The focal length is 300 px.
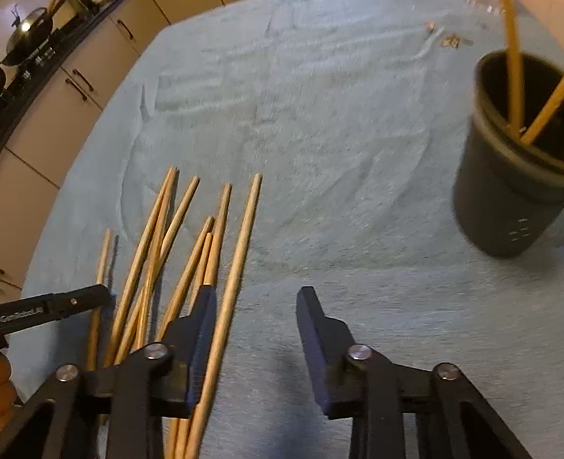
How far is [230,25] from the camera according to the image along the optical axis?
0.404m

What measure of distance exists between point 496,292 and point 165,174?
297 mm

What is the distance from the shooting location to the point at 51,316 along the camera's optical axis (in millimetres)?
158

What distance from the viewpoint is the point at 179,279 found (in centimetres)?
22.1

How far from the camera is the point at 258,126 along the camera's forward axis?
26.9 cm

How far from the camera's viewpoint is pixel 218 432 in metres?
0.160

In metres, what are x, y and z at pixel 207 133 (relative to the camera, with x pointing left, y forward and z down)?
(0.074, 0.286, -0.096)

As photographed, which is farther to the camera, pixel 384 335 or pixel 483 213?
pixel 384 335

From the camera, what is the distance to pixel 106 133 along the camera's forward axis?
365mm

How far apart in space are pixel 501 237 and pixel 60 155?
1178mm

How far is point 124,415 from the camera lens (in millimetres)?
51

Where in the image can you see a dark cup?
[528, 167]

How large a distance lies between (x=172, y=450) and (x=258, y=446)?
0.203 feet

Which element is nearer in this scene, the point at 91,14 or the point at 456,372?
the point at 456,372

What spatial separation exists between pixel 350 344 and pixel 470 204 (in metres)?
0.122

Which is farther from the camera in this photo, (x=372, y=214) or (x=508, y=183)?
(x=372, y=214)

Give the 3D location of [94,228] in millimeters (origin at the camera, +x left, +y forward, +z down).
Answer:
(203, 281, 1)

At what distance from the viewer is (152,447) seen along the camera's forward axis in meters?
0.046
